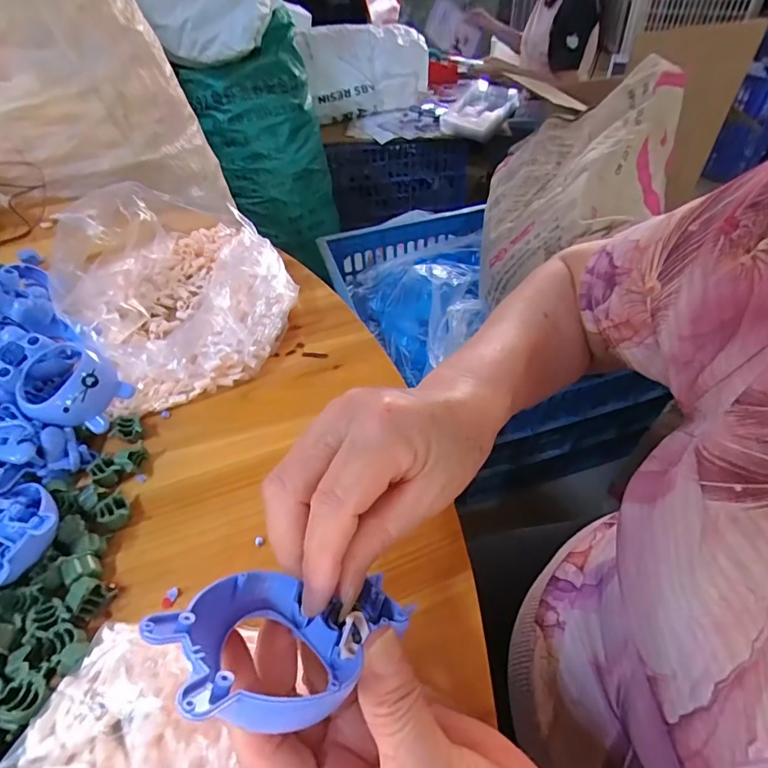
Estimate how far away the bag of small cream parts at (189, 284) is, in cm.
39.3
